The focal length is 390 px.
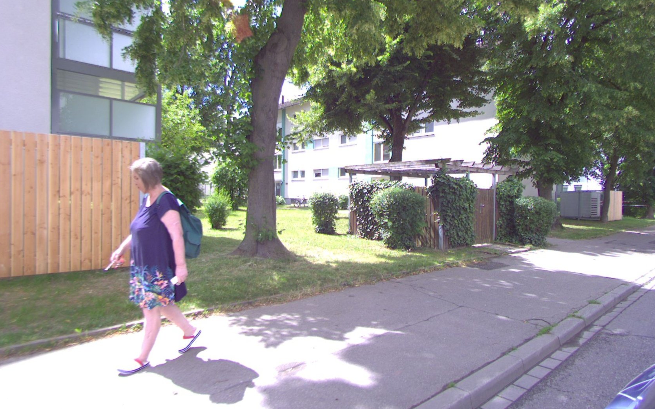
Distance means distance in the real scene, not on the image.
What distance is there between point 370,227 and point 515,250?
404 cm

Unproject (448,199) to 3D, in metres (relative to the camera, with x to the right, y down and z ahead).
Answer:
(3.14, -0.11, 10.22)

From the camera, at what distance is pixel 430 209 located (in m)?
10.6

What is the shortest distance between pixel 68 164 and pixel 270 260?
344 centimetres

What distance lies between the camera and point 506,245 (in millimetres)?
11614

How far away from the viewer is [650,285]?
7.40 m

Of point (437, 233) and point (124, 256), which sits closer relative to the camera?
point (124, 256)

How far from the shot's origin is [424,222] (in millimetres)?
10018

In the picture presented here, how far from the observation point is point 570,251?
11043 millimetres

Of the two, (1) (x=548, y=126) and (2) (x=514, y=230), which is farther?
(1) (x=548, y=126)

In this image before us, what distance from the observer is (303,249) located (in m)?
8.97

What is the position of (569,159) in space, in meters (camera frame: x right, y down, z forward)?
(9.80, -1.78, 16.01)

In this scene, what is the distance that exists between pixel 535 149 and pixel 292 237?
11853 mm

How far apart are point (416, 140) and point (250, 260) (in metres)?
22.2

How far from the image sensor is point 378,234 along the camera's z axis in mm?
11823

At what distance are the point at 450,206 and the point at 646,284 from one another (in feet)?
13.7

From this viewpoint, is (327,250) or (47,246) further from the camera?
(327,250)

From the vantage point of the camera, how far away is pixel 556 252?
10695 mm

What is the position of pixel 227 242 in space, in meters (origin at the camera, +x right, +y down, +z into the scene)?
(-2.47, 0.90, 9.54)

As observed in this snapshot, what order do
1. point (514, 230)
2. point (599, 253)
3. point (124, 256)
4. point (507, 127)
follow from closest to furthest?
point (124, 256), point (599, 253), point (514, 230), point (507, 127)

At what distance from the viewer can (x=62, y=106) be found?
878 cm

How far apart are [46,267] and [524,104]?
55.4ft

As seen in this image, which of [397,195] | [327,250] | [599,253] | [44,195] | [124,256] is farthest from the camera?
[599,253]
